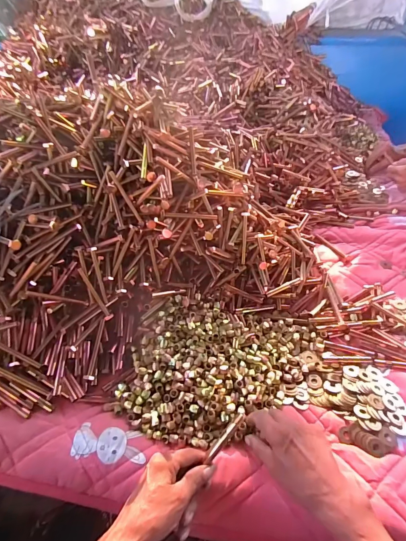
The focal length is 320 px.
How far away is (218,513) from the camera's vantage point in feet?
1.36

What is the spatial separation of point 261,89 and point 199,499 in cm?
121.3

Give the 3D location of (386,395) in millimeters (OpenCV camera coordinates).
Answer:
(290, 198, 518)

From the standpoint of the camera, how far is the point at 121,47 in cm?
128.5

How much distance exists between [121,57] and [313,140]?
34.54 inches

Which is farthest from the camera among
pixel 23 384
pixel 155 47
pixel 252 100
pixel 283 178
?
pixel 155 47

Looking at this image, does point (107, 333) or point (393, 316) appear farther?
point (393, 316)

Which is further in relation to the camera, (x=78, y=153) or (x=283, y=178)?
(x=283, y=178)

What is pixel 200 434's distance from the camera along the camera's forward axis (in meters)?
0.47

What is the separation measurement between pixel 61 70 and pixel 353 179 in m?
1.12

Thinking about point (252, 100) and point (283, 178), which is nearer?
point (283, 178)

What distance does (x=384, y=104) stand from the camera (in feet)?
5.36

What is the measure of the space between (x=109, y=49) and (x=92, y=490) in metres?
1.47

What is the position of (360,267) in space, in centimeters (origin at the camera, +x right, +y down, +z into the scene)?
(35.5, -0.7, 73.5)

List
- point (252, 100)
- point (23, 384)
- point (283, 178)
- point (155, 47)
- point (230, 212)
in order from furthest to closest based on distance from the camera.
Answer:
point (155, 47)
point (252, 100)
point (283, 178)
point (230, 212)
point (23, 384)

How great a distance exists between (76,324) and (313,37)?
159.0 cm

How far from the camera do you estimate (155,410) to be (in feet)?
1.60

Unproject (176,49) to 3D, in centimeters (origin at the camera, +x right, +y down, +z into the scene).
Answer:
(-11.1, -91.6, 131.4)

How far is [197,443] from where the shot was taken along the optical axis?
18.36 inches

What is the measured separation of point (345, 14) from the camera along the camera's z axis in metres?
1.49

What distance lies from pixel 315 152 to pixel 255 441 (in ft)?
2.55

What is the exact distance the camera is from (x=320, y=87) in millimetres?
1314

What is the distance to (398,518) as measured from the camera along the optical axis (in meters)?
0.40
